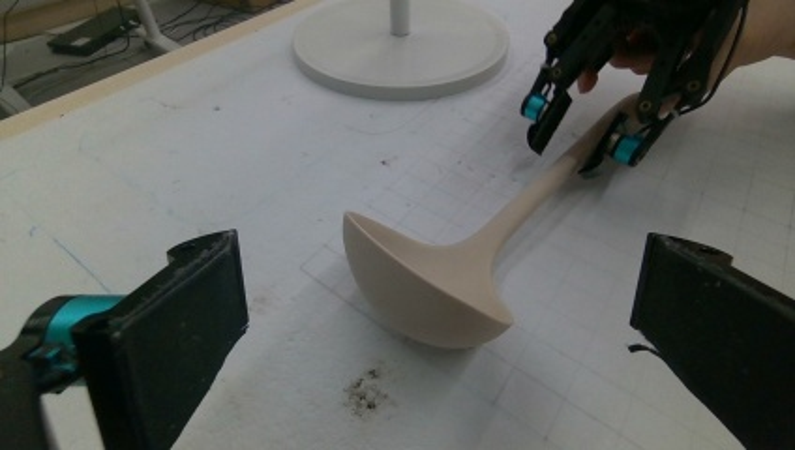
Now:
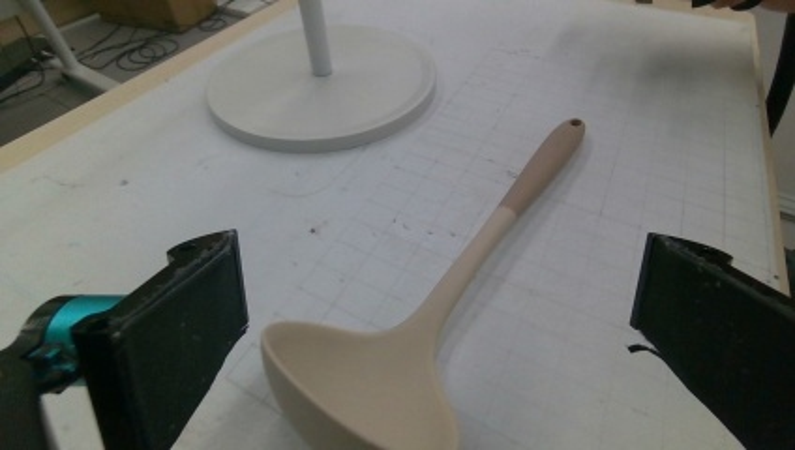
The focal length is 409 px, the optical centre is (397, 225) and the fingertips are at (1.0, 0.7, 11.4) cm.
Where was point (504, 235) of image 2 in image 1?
[561, 186]
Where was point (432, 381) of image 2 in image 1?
[487, 291]
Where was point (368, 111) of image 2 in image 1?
[442, 68]
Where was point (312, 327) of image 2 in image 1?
[384, 228]
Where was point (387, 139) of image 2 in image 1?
[457, 95]
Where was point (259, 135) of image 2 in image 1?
[340, 79]
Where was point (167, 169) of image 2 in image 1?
[255, 102]
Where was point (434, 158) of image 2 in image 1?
[501, 115]
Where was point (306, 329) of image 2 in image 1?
[379, 228]
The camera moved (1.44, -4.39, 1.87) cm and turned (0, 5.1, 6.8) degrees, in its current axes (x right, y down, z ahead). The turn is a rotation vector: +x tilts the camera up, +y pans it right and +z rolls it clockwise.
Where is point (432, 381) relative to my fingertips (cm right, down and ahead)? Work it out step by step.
Same point in image 1: (487, 291)
Lens distortion: small
Corrected for the turn = (487, 291) rotated by (0, -5.1, -6.8) degrees = (457, 281)
Disparity in y = 281 - 381 = -100 px
Pixels from centre = 281 - 225 = 56 px
Depth = (focal length * move down - pixels from centre * move ahead) / disparity = (409 * (-4.39) - 56 * 1.87) / (-100) = (-1795.51 - 104.72) / (-100) = -1900.23 / (-100) = 19.0 cm
Right of the camera = (x - centre x) * depth / focal length = (432 - 397) * 19.0 / 409 = 1.6 cm
Down from the camera = (y - centre y) * depth / focal length = (381 - 225) * 19.0 / 409 = 7.2 cm
From the fingertips = (right, down, depth) - fingertips = (1.6, 7.2, 19.0) - (1.0, 0.7, 11.4) = (0.6, 6.5, 7.6) cm
Would closing now pinch that exact spot? no
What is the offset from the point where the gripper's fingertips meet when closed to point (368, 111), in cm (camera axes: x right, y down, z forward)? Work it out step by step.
Same point in image 1: (442, 68)
Lens distortion: small
Corrected for the turn = (442, 68) rotated by (0, -5.1, -6.8) degrees = (387, 67)
Disparity in y = 67 - 111 = -44 px
Pixels from centre = 67 - 225 = -158 px
Depth = (focal length * move down - pixels from centre * move ahead) / disparity = (409 * (-4.39) - (-158) * 1.87) / (-44) = (-1795.51 - (-295.46)) / (-44) = -1500.05 / (-44) = 34.1 cm
Right of the camera = (x - centre x) * depth / focal length = (368 - 397) * 34.1 / 409 = -2.4 cm
Down from the camera = (y - centre y) * depth / focal length = (111 - 225) * 34.1 / 409 = -9.5 cm
From the fingertips = (right, down, depth) - fingertips = (-2.4, -9.5, 34.1) - (1.0, 0.7, 11.4) = (-3.4, -10.2, 22.7) cm
Would closing now pinch that exact spot? no
